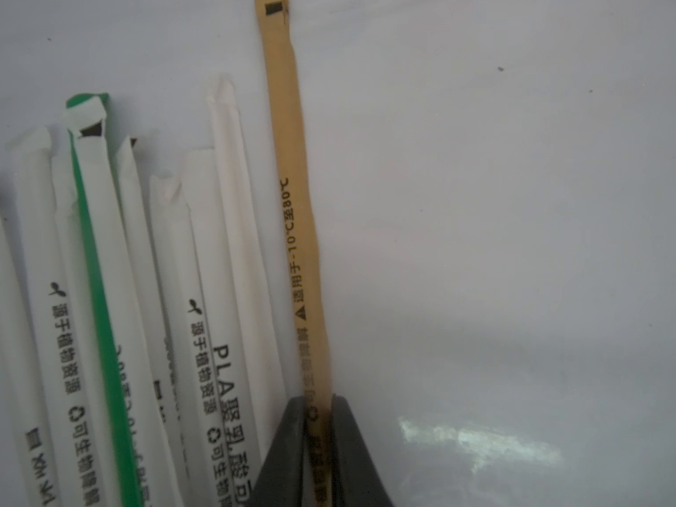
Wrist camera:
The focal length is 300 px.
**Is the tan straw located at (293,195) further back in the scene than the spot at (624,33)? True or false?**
False.

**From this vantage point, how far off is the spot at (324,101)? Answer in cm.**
11 centimetres.

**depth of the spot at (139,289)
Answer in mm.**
91 millimetres.

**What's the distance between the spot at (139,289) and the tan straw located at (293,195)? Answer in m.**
0.06 metres.

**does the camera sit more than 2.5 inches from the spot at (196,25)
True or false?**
True.

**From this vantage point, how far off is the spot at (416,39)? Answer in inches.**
5 inches.

